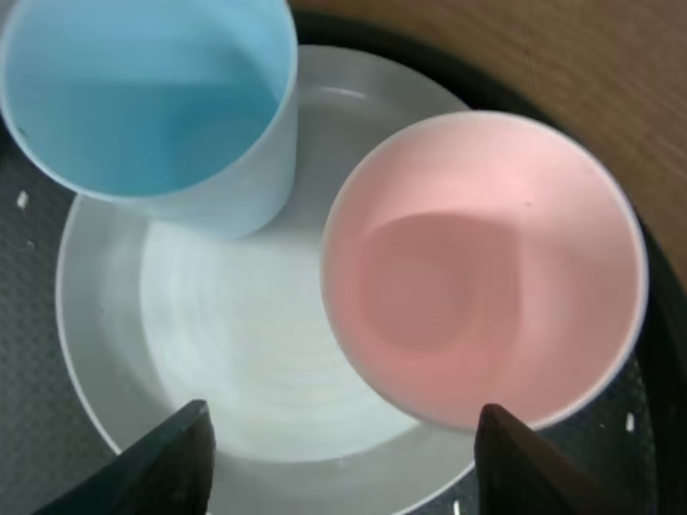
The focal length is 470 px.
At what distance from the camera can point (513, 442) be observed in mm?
75

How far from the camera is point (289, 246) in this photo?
0.202 meters

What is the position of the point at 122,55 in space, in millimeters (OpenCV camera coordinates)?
(-71, -65, 146)

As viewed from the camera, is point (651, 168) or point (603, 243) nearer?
point (603, 243)

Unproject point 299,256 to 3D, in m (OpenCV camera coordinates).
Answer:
(-0.019, 0.000, 0.201)

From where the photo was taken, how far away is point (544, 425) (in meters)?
0.110

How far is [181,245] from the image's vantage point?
7.86 inches

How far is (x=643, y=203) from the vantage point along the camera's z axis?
8.56 inches

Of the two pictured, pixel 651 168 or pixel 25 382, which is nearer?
pixel 25 382

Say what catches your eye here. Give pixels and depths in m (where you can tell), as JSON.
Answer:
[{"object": "grey-blue plate", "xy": [225, 345], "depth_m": 0.193}, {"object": "blue cup", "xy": [140, 100], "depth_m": 0.163}, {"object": "pink cup", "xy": [484, 265]}]

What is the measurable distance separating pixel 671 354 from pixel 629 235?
100 mm

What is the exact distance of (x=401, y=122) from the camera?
0.678 feet

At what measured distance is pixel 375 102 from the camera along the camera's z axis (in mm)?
207

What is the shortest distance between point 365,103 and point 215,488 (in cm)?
17.3

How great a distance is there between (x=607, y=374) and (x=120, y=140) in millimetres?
162

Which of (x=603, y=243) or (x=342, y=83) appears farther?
(x=342, y=83)

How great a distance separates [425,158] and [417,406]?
0.211ft

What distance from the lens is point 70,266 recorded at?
179 millimetres
